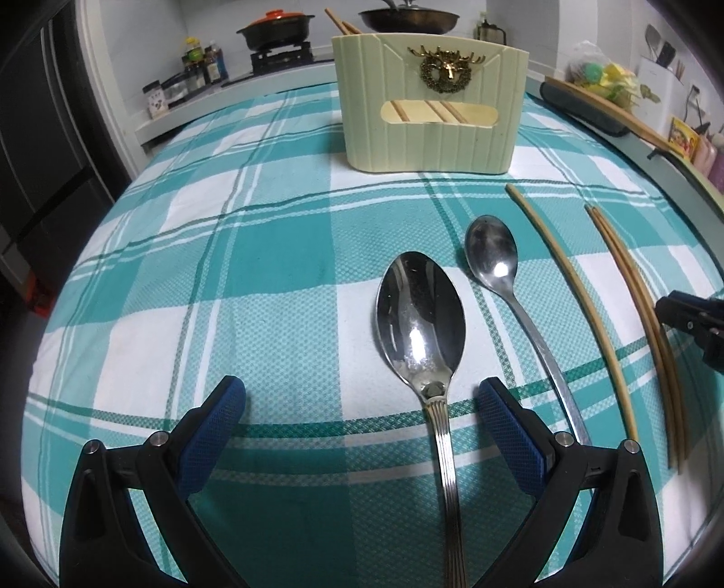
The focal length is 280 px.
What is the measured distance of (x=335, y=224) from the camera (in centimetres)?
18.7

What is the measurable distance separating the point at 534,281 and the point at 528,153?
207 millimetres

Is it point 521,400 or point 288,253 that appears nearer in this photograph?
point 521,400

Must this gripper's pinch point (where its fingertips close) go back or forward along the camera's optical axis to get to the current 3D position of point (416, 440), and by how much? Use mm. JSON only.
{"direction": "back", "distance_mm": 27}

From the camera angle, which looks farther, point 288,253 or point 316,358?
point 288,253

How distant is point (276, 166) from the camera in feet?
0.835

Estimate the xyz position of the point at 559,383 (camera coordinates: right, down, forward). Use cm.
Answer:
(9.8, 4.1, 10.7)

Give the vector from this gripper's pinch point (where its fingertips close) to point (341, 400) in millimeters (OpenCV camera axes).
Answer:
(-8, 10, -13)

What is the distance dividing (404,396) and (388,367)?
1.6 cm

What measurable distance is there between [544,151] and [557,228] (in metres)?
0.167

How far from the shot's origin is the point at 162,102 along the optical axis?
0.472 m

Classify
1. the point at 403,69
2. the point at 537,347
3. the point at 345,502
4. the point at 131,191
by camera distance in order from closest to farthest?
the point at 345,502 → the point at 537,347 → the point at 403,69 → the point at 131,191

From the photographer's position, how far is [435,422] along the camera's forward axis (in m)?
0.105

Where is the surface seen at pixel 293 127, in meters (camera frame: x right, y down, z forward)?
(-0.092, -0.239, 0.327)

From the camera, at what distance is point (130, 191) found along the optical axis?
309 millimetres

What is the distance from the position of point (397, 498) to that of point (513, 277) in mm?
128

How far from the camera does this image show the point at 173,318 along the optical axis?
5.98 inches

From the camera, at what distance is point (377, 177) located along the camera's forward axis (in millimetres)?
220

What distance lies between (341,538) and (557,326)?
149 millimetres

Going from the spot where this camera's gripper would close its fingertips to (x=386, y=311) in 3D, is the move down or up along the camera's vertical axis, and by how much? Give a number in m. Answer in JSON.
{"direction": "up", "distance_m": 0.030}

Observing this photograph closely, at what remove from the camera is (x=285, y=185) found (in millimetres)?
227

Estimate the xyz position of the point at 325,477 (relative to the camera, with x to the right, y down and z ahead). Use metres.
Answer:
(-0.014, 0.073, 0.098)

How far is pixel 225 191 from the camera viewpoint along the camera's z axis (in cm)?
23.8

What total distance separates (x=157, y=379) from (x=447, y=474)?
159 millimetres

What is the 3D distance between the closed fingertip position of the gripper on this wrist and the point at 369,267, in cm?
6.2

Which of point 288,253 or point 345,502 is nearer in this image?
point 345,502

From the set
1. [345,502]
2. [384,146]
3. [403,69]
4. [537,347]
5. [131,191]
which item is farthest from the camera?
[131,191]
